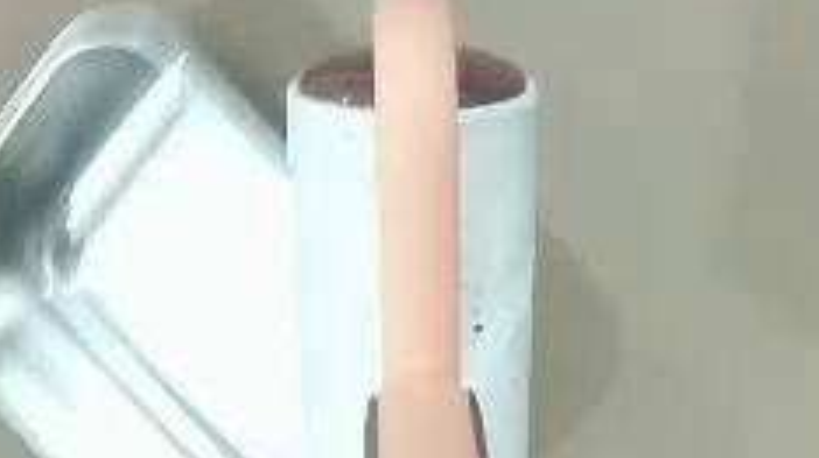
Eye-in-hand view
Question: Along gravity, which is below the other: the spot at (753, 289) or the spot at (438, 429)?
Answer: the spot at (753, 289)

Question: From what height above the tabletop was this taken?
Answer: 39.5cm

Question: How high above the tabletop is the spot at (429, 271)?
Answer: 22.6cm

